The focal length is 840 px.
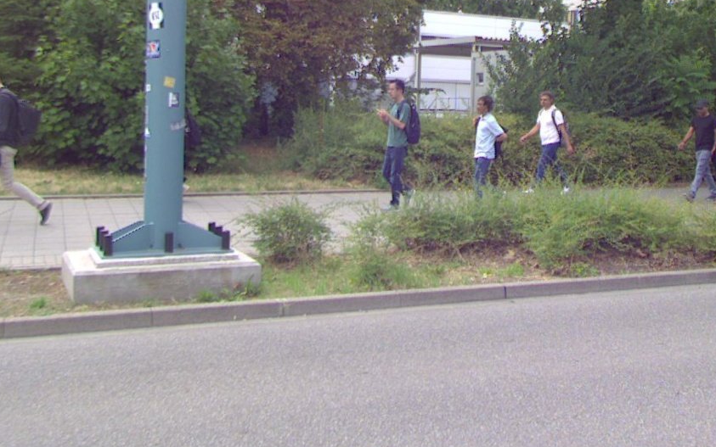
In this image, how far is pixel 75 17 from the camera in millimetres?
15044

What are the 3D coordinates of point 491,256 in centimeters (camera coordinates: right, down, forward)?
(139, 32, 874)

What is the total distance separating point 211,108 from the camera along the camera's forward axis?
16.3 meters

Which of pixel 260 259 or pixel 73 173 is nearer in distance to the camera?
pixel 260 259

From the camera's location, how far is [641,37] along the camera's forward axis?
17.4 meters

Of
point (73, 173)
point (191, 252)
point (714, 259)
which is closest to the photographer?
point (191, 252)

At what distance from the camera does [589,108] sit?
1702cm

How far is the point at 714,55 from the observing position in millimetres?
16405

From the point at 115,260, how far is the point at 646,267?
491 cm

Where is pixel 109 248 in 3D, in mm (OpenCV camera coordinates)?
(-2004, 174, 6984)

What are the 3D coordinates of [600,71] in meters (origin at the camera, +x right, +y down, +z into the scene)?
(4.98, -2.98, 16.84)

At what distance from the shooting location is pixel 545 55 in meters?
15.9

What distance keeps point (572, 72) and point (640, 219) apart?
999 cm

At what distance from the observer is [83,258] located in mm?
7087

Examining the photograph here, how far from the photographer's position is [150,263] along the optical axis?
6.96 meters

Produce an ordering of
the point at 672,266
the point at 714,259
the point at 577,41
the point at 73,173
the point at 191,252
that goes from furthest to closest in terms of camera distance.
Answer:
the point at 577,41
the point at 73,173
the point at 714,259
the point at 672,266
the point at 191,252

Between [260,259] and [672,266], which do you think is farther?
[672,266]

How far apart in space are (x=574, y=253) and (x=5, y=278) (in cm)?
526

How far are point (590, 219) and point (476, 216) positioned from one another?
1.31 meters

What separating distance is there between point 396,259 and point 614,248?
238 centimetres

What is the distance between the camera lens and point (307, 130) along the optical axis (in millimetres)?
15699

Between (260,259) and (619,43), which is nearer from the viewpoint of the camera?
(260,259)

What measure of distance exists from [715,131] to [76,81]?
10.8 metres
